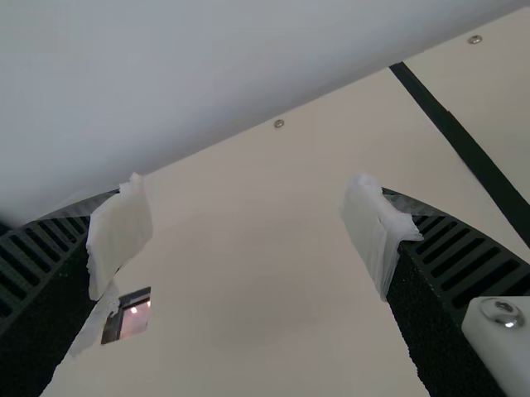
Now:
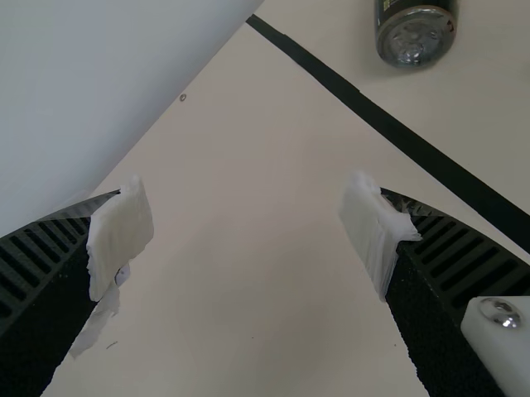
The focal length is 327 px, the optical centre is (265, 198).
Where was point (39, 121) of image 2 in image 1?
[103, 92]
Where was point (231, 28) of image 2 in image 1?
[364, 69]
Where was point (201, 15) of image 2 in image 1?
[340, 42]
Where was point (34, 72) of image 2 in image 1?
[122, 37]
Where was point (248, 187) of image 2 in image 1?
[357, 311]
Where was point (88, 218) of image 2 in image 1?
on the gripper
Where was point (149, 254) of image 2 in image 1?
[183, 324]
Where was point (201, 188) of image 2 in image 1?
[282, 271]
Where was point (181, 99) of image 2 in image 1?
[279, 131]
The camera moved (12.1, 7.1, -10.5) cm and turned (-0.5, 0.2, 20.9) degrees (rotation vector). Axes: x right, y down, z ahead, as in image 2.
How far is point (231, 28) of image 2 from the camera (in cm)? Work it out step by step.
In image 1: (364, 69)
Lens distortion: small
Without the rotation = (364, 69) rotated by (0.5, -0.2, -20.9) degrees = (310, 39)
Parallax in x = 310 - 231 = 79 px
Pixels from centre = 310 - 265 = 45 px
Depth = (focal length × move right - pixels from centre × move ahead) / parallax = (327 × 12.1 - 45 × (-10.5)) / 79 = (3956.7 - (-472.5)) / 79 = 4429.2 / 79 = 56.1 cm
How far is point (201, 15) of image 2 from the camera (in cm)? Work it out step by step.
In image 1: (340, 42)
Lens distortion: small
Without the rotation = (340, 42) rotated by (0.5, -0.2, -20.9) degrees = (278, 22)
Parallax in x = 278 - 201 = 77 px
Pixels from centre = 278 - 265 = 13 px
Depth = (focal length × move right - pixels from centre × move ahead) / parallax = (327 × 12.1 - 13 × (-10.5)) / 77 = (3956.7 - (-136.5)) / 77 = 4093.2 / 77 = 53.2 cm
